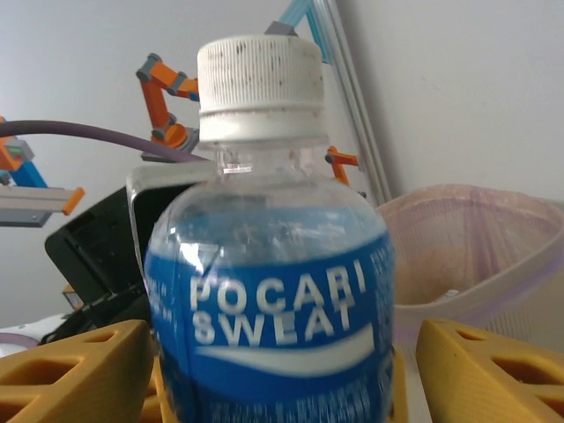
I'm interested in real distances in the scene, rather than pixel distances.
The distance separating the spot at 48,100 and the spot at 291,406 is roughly 26.7 in.
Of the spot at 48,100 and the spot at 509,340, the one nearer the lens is the spot at 509,340.
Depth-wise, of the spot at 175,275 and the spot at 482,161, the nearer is the spot at 175,275.
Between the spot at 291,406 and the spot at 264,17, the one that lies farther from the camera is the spot at 264,17.
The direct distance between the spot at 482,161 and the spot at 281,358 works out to 27.4 in.
